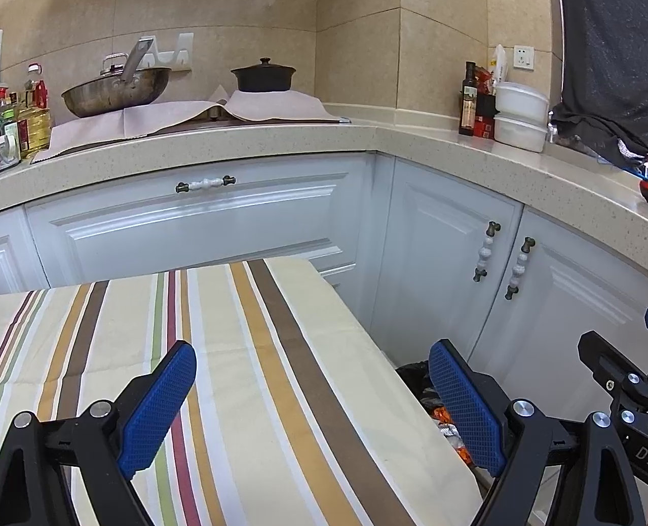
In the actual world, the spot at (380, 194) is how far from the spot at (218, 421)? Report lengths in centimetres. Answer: roughly 65.2 cm
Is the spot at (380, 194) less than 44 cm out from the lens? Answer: no
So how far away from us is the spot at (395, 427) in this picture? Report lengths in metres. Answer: 0.267 m from the camera.
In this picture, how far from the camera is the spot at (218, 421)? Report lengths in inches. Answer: It's about 10.3 in away.
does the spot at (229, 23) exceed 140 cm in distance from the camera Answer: no
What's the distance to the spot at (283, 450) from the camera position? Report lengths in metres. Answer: Depth: 0.242 m.
